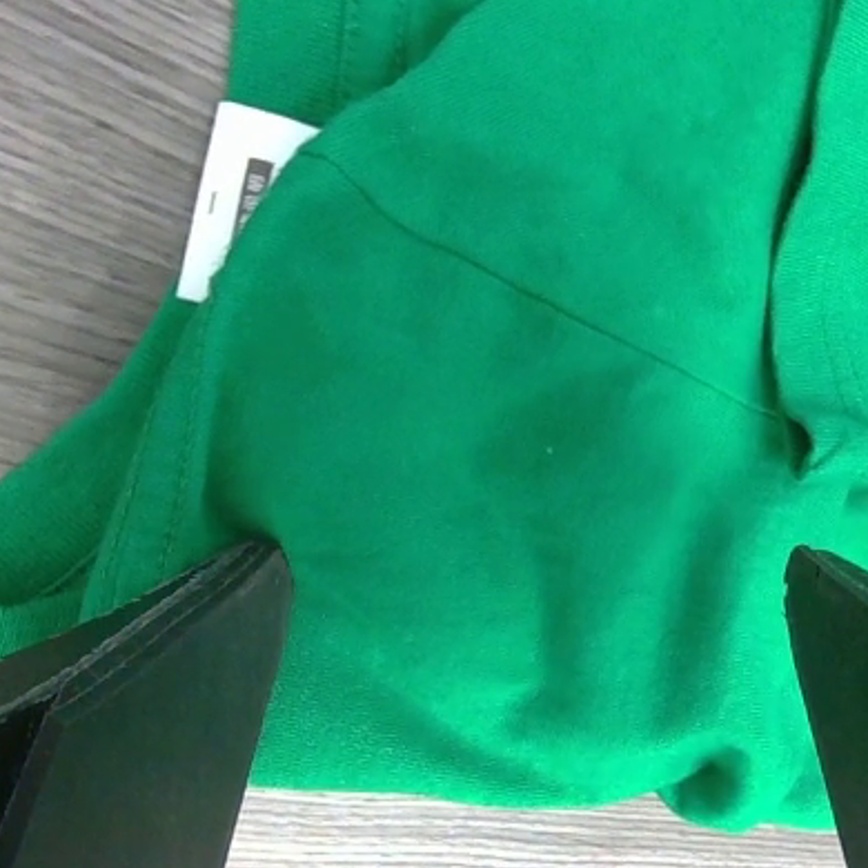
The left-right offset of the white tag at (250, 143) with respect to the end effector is 4.3 centimeters left.
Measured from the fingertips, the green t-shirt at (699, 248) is 7.1 centimeters away.
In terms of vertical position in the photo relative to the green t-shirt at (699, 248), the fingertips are further down.
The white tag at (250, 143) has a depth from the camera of 13.4 centimeters.
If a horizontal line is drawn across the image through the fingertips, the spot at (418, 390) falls above it.
